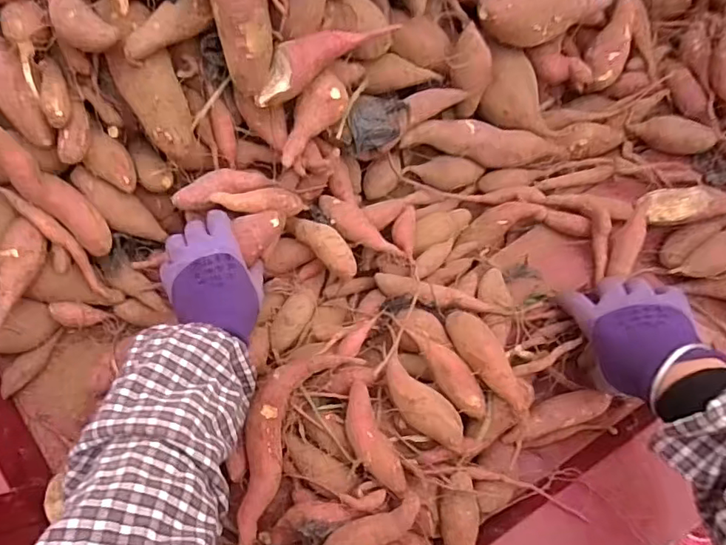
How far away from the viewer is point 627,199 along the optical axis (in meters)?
0.657

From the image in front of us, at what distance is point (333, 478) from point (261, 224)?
261 millimetres

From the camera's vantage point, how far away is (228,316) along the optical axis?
500 mm

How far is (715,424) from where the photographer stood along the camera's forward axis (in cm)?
36.3

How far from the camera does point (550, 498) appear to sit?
501 mm

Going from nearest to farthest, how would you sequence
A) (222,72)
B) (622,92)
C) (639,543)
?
(639,543)
(222,72)
(622,92)

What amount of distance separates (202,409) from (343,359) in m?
0.170

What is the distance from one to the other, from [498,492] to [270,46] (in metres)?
0.477

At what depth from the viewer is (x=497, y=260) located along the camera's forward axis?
636 mm

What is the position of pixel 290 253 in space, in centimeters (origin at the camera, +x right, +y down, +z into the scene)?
(-8.3, -2.1, 60.1)

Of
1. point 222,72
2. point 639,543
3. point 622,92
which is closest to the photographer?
point 639,543

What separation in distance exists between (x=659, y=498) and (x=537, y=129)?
409 millimetres

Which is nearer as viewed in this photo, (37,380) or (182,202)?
(182,202)

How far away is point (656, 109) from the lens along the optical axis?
69.7 cm

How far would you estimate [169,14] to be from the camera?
0.505 metres

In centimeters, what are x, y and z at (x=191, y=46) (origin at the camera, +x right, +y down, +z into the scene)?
(-17.9, -23.2, 56.5)

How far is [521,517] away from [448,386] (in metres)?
0.139

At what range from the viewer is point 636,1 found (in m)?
0.690

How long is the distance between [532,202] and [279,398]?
1.195 feet

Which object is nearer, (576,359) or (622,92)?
(576,359)

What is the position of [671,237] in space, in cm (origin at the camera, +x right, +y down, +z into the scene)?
(34.2, -3.7, 63.8)

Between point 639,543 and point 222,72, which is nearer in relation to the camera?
point 639,543

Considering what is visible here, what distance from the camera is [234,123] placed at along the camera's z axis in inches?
23.20
